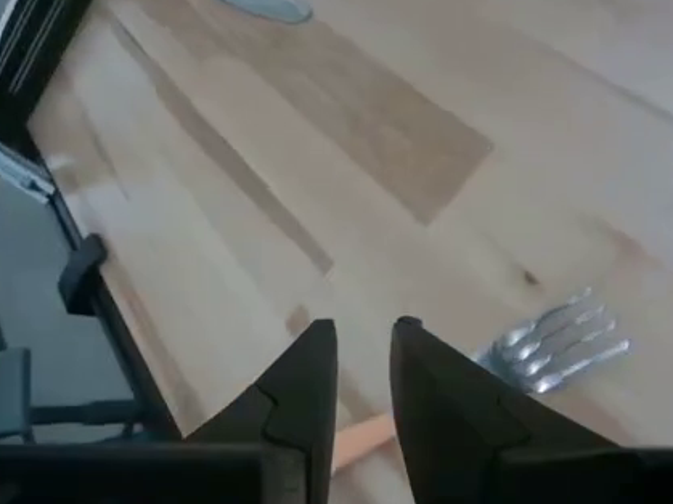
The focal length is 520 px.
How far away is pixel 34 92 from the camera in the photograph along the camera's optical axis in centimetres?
48.8

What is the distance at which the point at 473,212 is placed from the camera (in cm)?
22.6

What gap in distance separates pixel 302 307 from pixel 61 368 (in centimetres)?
22.8

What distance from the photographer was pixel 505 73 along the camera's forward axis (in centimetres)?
22.9

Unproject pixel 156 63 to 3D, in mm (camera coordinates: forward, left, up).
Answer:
(385, 136, 142)

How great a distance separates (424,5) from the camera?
0.847ft

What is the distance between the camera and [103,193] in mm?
395

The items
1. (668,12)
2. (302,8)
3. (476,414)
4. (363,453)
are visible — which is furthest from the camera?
(302,8)

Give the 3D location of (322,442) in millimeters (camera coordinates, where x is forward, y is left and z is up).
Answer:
(72, 2, -26)

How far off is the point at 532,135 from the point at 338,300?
0.375 feet

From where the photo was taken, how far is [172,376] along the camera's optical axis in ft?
1.032

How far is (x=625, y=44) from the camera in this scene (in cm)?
20.3

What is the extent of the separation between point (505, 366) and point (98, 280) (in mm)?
297

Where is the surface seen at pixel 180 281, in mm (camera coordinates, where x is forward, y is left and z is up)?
(327, 99, -19)

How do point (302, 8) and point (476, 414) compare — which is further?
point (302, 8)

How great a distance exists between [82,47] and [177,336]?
0.304 m

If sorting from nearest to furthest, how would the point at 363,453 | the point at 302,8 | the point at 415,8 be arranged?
the point at 363,453 < the point at 415,8 < the point at 302,8

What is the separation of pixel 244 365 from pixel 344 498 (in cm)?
8.7

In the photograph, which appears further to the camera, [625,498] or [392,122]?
[392,122]

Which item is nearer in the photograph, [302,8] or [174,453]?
[174,453]

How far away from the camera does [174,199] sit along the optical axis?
13.57 inches

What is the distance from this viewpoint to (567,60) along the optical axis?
0.214 m

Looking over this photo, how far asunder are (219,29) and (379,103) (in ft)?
0.500
